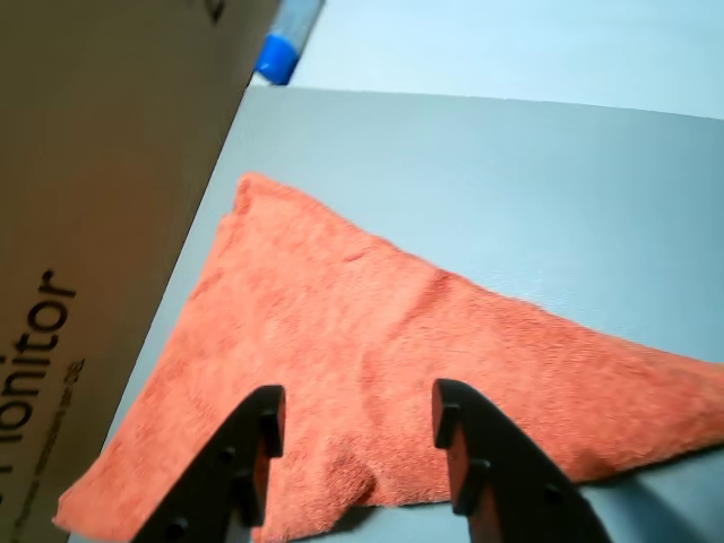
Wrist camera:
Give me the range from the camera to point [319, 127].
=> 11.4 in
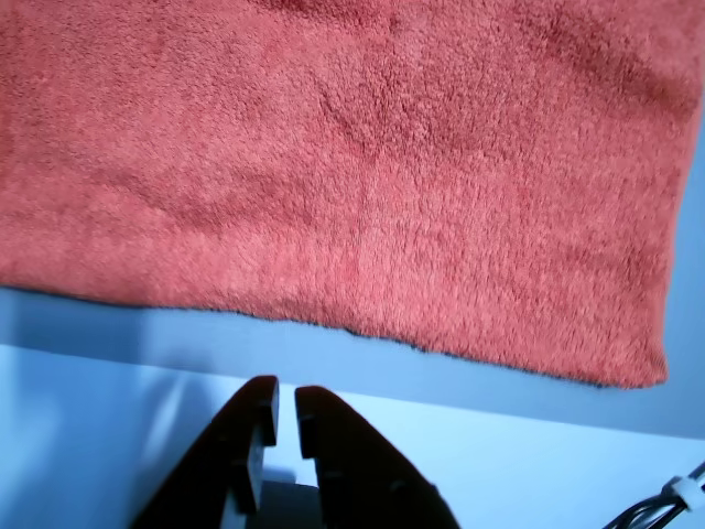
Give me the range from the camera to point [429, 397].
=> 7.8 in
